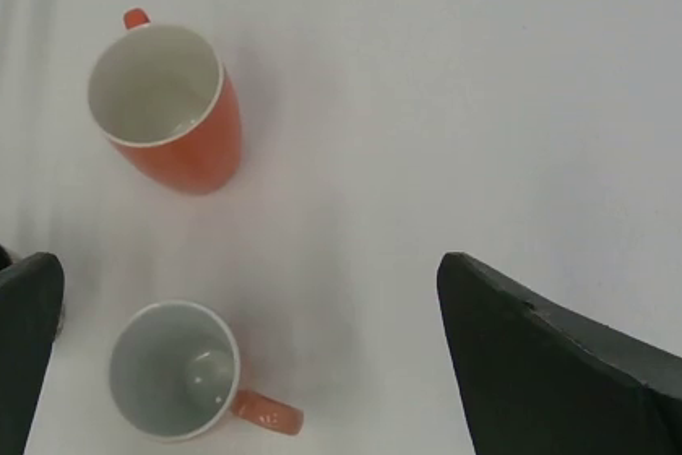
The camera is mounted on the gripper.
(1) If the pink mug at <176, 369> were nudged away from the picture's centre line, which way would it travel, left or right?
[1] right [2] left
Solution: 2
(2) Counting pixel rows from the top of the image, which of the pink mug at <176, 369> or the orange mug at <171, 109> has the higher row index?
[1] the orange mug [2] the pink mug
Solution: 2
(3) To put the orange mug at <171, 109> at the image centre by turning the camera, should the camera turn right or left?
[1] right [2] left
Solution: 2
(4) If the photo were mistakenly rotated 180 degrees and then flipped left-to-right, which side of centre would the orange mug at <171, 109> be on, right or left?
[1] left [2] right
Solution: 1
